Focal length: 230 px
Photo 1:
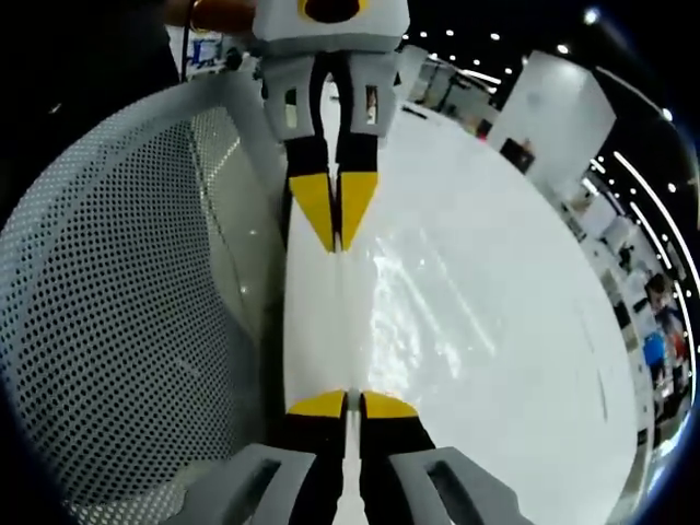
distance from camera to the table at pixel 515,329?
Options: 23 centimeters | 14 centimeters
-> 23 centimeters
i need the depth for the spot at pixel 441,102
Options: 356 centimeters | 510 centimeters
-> 356 centimeters
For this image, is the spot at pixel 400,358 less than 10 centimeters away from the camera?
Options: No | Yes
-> No
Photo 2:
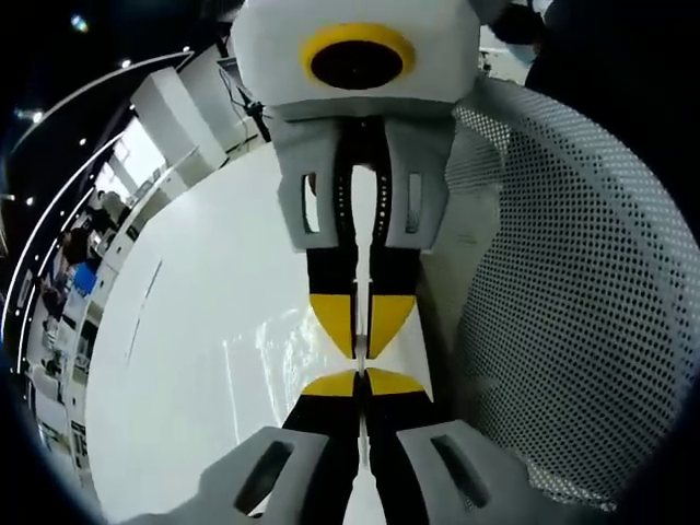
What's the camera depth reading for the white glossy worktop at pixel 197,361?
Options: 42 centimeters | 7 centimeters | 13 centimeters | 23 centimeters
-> 23 centimeters
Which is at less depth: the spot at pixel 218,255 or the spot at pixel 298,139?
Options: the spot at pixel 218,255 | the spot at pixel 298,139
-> the spot at pixel 298,139
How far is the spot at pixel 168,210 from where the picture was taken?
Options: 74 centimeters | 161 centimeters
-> 74 centimeters
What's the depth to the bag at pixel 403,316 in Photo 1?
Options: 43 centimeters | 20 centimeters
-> 20 centimeters
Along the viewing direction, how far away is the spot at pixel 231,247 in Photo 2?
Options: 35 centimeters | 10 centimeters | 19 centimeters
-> 35 centimeters
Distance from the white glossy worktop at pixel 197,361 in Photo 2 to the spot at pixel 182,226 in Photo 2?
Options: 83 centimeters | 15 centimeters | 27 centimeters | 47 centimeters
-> 47 centimeters
